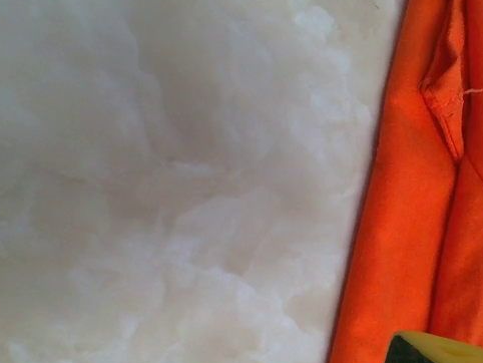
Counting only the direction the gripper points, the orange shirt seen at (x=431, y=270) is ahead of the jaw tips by 3.3 in.
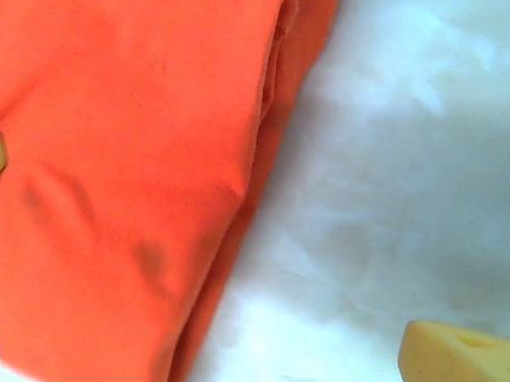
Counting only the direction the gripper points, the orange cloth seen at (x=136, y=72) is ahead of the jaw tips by 4.1 in.
